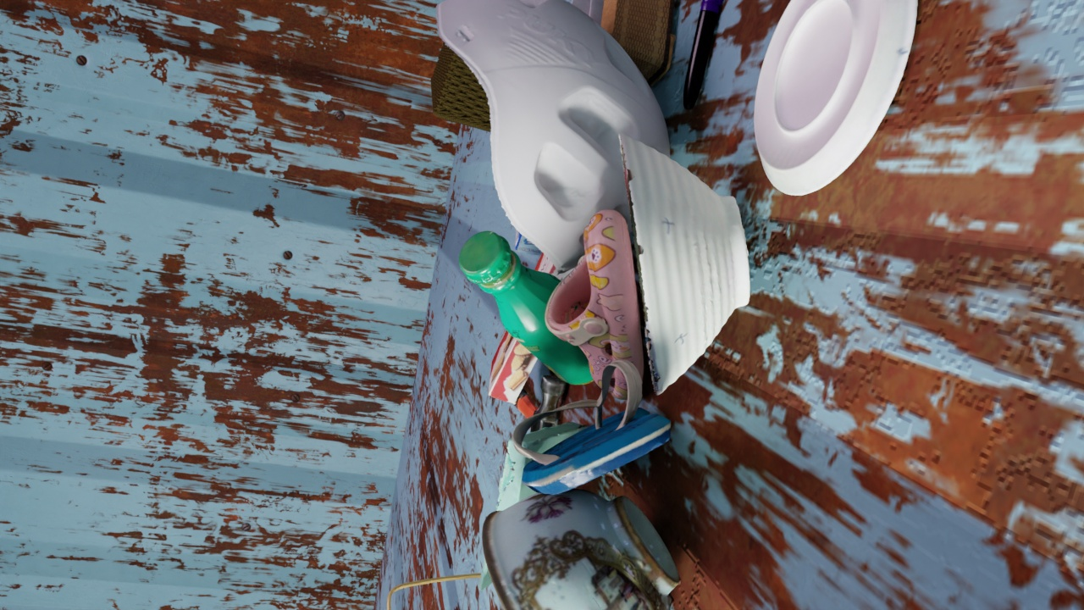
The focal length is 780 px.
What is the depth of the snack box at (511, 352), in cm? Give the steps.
Edge pixels: (538, 256), (524, 389)
Real size ~ 16.5 cm
Apparent size = sqrt((538 - 524)**2 + (389 - 256)**2) = 134 px
Distance = focal length * real size / apparent size = 780 * 16.5 / 134 = 96.0 cm
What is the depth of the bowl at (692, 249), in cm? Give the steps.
Edge pixels: (625, 135), (658, 394)
Real size ~ 17.6 cm
Apparent size = sqrt((658 - 625)**2 + (394 - 135)**2) = 261 px
Distance = focal length * real size / apparent size = 780 * 17.6 / 261 = 52.6 cm
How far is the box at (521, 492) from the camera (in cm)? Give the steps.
Edge pixels: (575, 423), (479, 589)
Real size ~ 18.1 cm
Apparent size = sqrt((575 - 479)**2 + (589 - 423)**2) = 192 px
Distance = focal length * real size / apparent size = 780 * 18.1 / 192 = 73.5 cm
